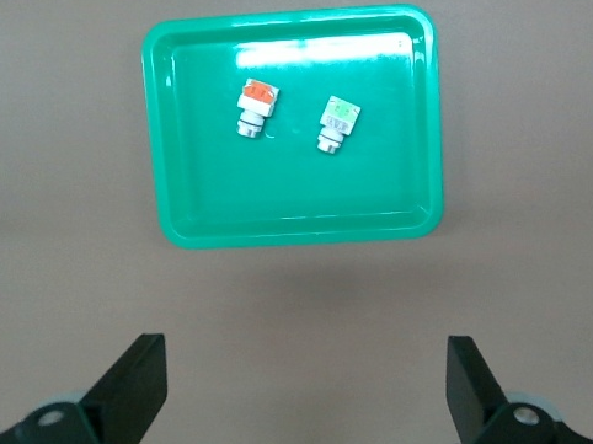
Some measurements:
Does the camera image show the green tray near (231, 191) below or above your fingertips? above
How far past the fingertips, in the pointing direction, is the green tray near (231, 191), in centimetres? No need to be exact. approx. 42 cm
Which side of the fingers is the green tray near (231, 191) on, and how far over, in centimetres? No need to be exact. 12 cm left
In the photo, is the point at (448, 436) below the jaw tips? yes
